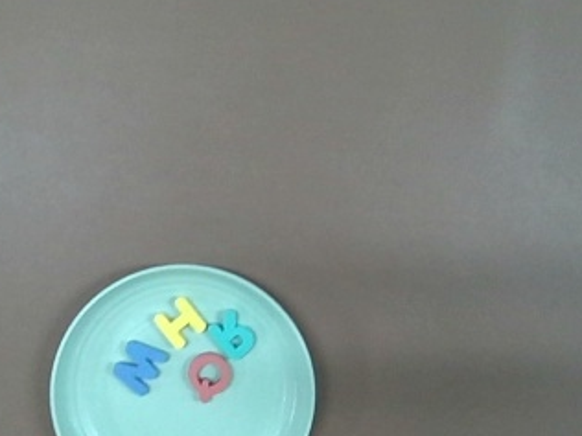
Guess how far the spot at pixel (371, 39) is from the lens. Tell me briefly.
=> About 22.3 inches.
Estimate the distance between the camera and the spot at pixel (264, 166). Tell me briefly.
=> Roughly 21.9 inches from the viewpoint.
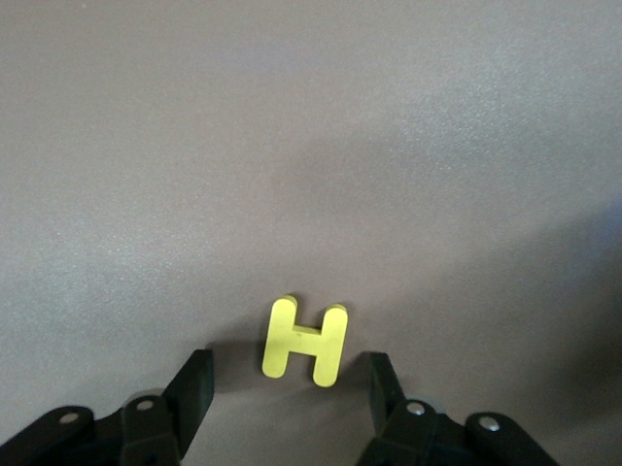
Guess how far the spot at pixel (20, 211) is from the lens. Tell me briefly.
=> About 5.9 inches.
Estimate the distance between the camera and the spot at pixel (368, 342). Tell me briefly.
=> Roughly 6.0 inches from the viewpoint.
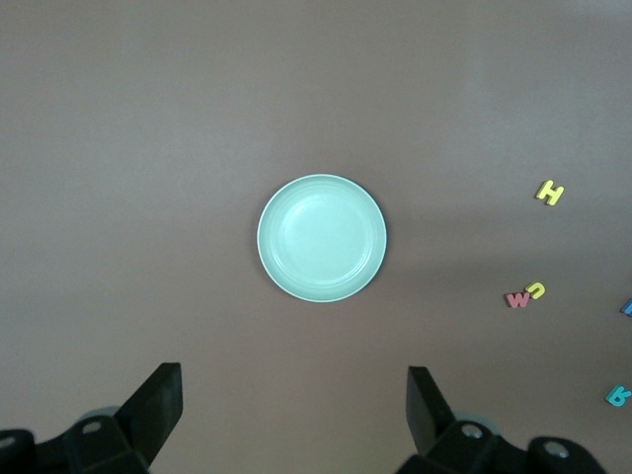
Guess how far the spot at pixel (18, 399) is from the lens. Tell me briefly.
=> About 25.9 inches.
Estimate the distance between the camera and the spot at pixel (253, 80). Tell me briefly.
=> Roughly 23.0 inches from the viewpoint.
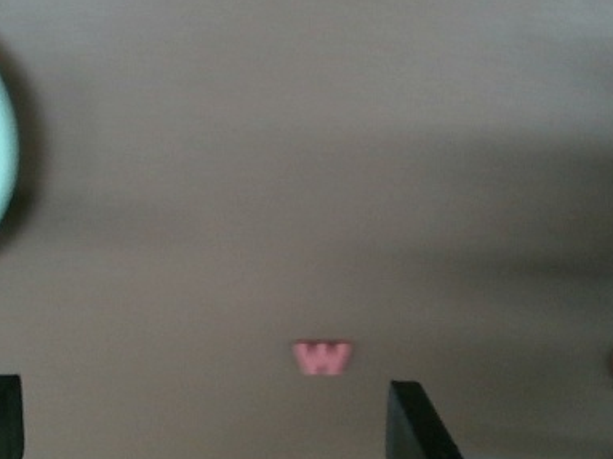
Guess how far the spot at pixel (516, 343) is from the lens. Tell me briefly.
=> About 17.8 inches.
Estimate the distance between the camera and the spot at pixel (117, 18). Tell me briefly.
=> Roughly 15.2 inches from the viewpoint.
